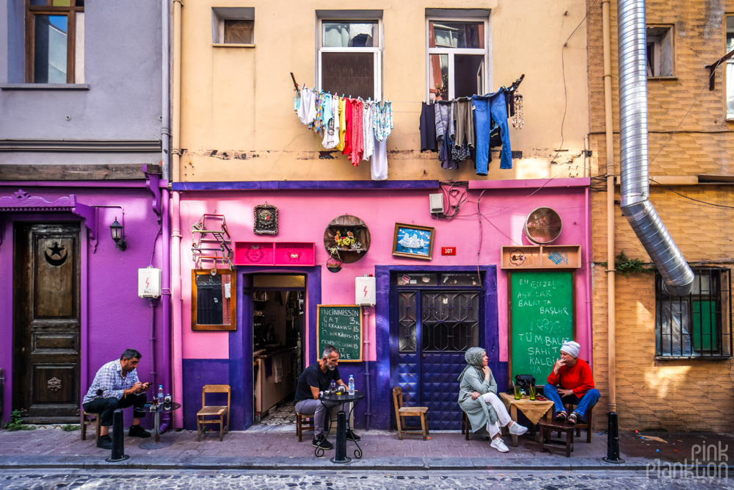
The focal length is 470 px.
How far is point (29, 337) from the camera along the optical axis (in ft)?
26.6

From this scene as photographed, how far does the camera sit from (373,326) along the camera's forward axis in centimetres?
799

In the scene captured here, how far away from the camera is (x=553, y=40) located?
26.7 feet

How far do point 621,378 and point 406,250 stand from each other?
4.12m

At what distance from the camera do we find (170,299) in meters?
8.01

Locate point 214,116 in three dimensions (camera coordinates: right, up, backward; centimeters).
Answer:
(-264, 223, -818)

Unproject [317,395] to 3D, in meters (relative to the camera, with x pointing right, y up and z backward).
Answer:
(-0.74, -2.24, -7.02)

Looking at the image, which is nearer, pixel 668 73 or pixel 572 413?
pixel 572 413

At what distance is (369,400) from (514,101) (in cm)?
549

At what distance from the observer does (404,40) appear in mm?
8180

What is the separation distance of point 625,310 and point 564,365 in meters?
1.61

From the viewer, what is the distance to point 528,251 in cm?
794

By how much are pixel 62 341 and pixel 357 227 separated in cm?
545

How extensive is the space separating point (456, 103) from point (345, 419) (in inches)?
206

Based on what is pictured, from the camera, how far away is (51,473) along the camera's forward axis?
6.17m

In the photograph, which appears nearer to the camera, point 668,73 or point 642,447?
point 642,447

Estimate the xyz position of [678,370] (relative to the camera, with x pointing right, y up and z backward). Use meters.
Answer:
(5.16, -2.08, -7.81)

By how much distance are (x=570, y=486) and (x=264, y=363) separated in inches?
208

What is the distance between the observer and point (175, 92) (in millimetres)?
8062

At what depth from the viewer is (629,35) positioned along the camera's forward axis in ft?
23.7
